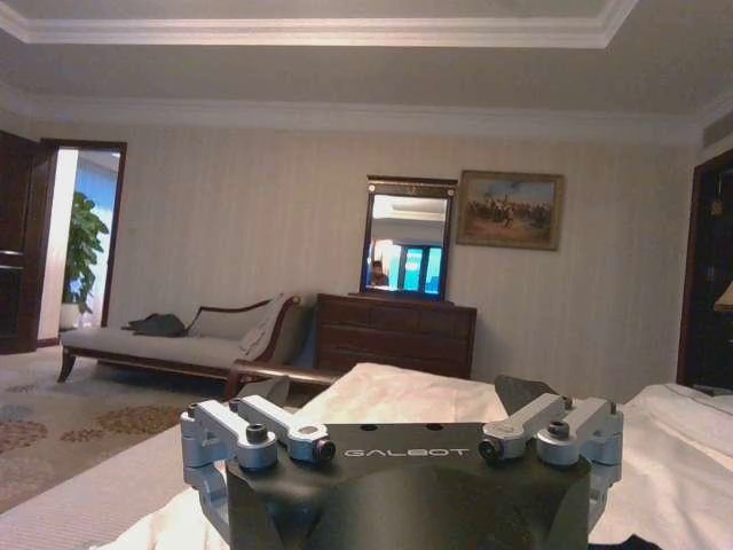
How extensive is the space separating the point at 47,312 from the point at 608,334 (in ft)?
16.924

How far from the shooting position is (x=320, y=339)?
10.844ft

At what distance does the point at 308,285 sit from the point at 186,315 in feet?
3.750

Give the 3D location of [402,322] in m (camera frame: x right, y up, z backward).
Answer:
(0.251, -0.300, -3.209)

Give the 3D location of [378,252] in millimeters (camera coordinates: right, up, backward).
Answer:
(94, 225, -3726)

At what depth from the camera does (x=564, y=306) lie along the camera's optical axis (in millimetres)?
3516

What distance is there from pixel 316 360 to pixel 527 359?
64.67 inches

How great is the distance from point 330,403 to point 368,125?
3068 millimetres

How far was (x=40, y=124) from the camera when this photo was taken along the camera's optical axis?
169.08 inches

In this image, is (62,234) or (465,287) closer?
(465,287)

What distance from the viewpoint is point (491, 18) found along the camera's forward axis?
266.8 cm

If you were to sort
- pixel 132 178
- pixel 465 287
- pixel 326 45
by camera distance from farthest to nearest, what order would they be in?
pixel 132 178
pixel 465 287
pixel 326 45

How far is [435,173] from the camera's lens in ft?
12.180

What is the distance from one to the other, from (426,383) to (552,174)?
8.798 feet

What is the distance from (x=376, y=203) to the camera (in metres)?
3.739

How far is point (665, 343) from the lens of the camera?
338.9cm

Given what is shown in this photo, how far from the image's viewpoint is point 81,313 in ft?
16.911

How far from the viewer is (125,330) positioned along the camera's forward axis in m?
3.502

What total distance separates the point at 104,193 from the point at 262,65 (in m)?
2.353

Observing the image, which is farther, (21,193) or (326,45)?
(21,193)

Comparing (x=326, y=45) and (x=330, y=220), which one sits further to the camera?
(x=330, y=220)

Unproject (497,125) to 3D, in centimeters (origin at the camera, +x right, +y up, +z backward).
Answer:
(105.6, 125.0, -364.9)

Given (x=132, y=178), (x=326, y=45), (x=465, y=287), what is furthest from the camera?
(x=132, y=178)
